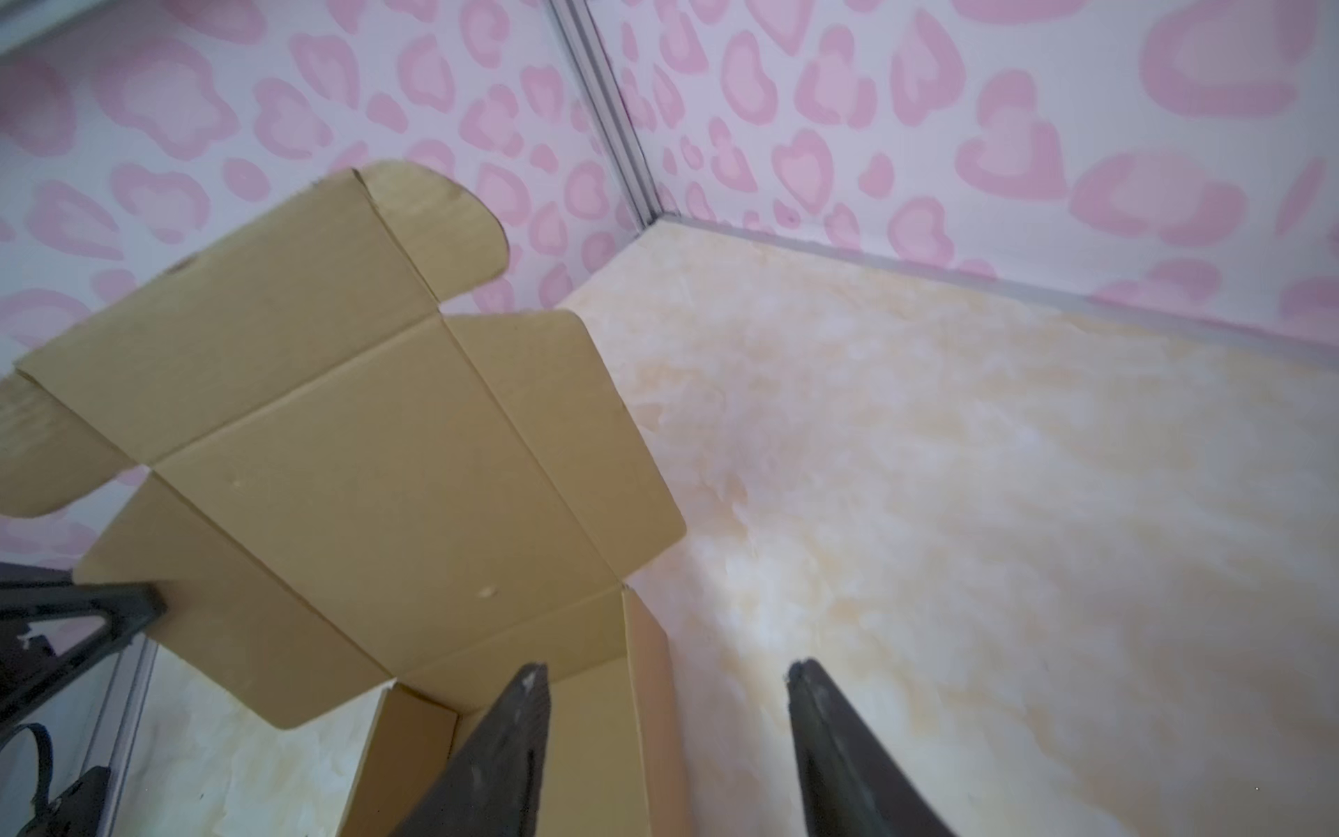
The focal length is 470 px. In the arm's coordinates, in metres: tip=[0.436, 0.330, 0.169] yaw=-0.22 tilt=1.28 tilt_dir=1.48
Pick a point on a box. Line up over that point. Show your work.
Box: at (402, 507)
Spot straight below the gripper: (806, 812)
Offset right in the image ≈ -0.130 m
Offset up in the image ≈ 0.089 m
Image right, in the arm's axes = (cos(yaw), sin(yaw)) = (cos(-0.22), sin(-0.22)) = (0.976, -0.218)
Image up, in the arm's axes = (-sin(yaw), cos(yaw)) = (0.218, 0.976)
Move = offset right × image right + offset up × image up = -0.130 × (0.976, -0.218) + 0.089 × (0.218, 0.976) = (-0.107, 0.115) m
Target = tip + move = (0.436, 0.330) + (-0.107, 0.115) = (0.329, 0.445) m
Distance to move = √((-0.107)² + 0.115²) = 0.157 m
Lined up to begin with (within 0.02 m)? 0.157 ≥ 0.02, so no
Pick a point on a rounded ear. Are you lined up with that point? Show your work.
Rounded ear: at (443, 224)
Spot straight below the gripper: (806, 812)
Offset right in the image ≈ -0.050 m
Offset up in the image ≈ 0.116 m
Image right, in the arm's axes = (cos(yaw), sin(yaw)) = (cos(-0.22), sin(-0.22)) = (0.976, -0.218)
Image up, in the arm's axes = (-sin(yaw), cos(yaw)) = (0.218, 0.976)
Move = offset right × image right + offset up × image up = -0.050 × (0.976, -0.218) + 0.116 × (0.218, 0.976) = (-0.024, 0.124) m
Target = tip + move = (0.436, 0.330) + (-0.024, 0.124) = (0.412, 0.454) m
Distance to move = √((-0.024)² + 0.124²) = 0.126 m
Lined up (within 0.02 m)? 0.126 ≥ 0.02, so no
